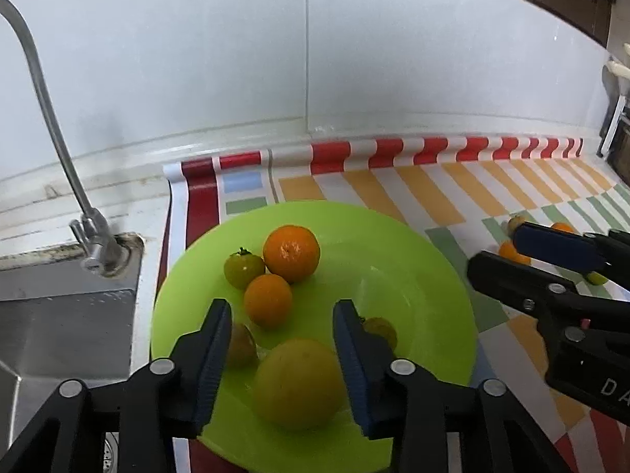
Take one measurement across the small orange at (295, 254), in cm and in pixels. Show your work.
Actual size ≈ 4.1 cm
Endpoints: (267, 238), (316, 266)
Size in the image = √((316 − 267)² + (266 − 238)²) = 56 px
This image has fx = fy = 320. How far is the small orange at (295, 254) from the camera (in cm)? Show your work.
Distance = focal length × actual size ÷ size in the image = 320 × 4.1 ÷ 56 = 23.4 cm
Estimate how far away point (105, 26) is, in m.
0.217
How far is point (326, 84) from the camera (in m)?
0.307
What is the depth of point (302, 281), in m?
0.237
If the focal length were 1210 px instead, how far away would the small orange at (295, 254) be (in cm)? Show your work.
Distance = focal length × actual size ÷ size in the image = 1210 × 4.1 ÷ 56 = 88.6 cm
